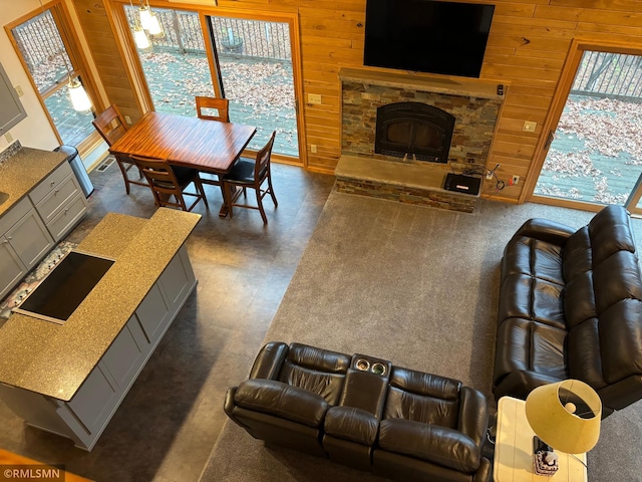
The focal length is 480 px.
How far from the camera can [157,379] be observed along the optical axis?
419 centimetres

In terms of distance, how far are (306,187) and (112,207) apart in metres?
2.41

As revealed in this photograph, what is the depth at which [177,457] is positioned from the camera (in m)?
3.71

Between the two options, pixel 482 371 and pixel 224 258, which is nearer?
pixel 482 371

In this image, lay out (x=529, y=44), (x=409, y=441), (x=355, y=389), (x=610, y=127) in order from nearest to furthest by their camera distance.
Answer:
1. (x=409, y=441)
2. (x=355, y=389)
3. (x=529, y=44)
4. (x=610, y=127)

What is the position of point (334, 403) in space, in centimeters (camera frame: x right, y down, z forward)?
(10, 119, 352)

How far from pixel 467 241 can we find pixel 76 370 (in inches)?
155

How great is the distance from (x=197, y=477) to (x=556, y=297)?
129 inches

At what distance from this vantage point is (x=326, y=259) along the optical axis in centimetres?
512

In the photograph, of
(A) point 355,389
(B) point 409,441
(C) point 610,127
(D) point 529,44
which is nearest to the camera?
(B) point 409,441

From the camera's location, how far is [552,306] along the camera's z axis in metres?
4.06

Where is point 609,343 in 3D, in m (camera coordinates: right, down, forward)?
(2.01, 0.71, 3.33)

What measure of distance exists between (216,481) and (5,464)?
1.65m

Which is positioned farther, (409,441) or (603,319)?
(603,319)

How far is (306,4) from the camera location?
196 inches

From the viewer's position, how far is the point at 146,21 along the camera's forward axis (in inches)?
181

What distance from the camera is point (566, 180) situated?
18.7 ft

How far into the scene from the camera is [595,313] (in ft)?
12.2

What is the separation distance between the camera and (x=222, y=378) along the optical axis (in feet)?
13.7

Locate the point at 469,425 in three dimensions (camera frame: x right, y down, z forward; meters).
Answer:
(1.01, 1.24, 3.24)

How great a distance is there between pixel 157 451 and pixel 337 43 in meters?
4.27

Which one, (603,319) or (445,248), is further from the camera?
(445,248)

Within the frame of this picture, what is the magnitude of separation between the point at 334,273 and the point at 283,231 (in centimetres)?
91
